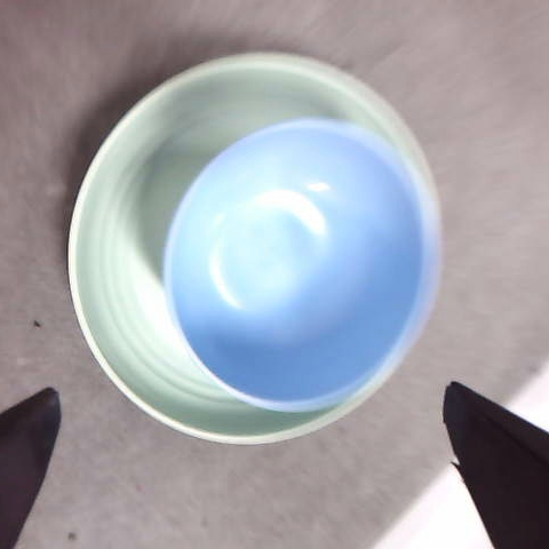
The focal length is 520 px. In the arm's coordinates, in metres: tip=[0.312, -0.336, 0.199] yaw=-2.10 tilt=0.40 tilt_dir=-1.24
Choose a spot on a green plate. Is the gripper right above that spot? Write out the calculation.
Green plate: at (227, 97)
Spot straight below the gripper: (186, 323)
Error right in the image ≈ 0.027 m
Error up in the image ≈ 0.113 m
Image right, in the arm's axes = (cos(yaw), sin(yaw)) = (cos(-2.10), sin(-2.10)) = (-0.505, -0.863)
Image up, in the arm's axes = (-sin(yaw), cos(yaw)) = (0.863, -0.505)
Move = error right × image right + error up × image up = 0.027 × (-0.505, -0.863) + 0.113 × (0.863, -0.505) = (0.084, -0.080) m
New position = tip + move = (0.312, -0.336) + (0.084, -0.080) = (0.396, -0.416) m
Distance to move = √(0.084² + (-0.080)²) = 0.116 m
Lined up (within 0.02 m)? 0.116 ≥ 0.02, so no
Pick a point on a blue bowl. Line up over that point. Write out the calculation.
Blue bowl: at (303, 251)
Spot straight below the gripper: (186, 323)
Error right in the image ≈ 0.072 m
Error up in the image ≈ 0.033 m
Image right, in the arm's axes = (cos(yaw), sin(yaw)) = (cos(-2.10), sin(-2.10)) = (-0.505, -0.863)
Image up, in the arm's axes = (-sin(yaw), cos(yaw)) = (0.863, -0.505)
Move = error right × image right + error up × image up = 0.072 × (-0.505, -0.863) + 0.033 × (0.863, -0.505) = (-0.008, -0.079) m
New position = tip + move = (0.312, -0.336) + (-0.008, -0.079) = (0.304, -0.415) m
Distance to move = √((-0.008)² + (-0.079)²) = 0.079 m
Already lined up (within 0.02 m)? 0.079 ≥ 0.02, so no
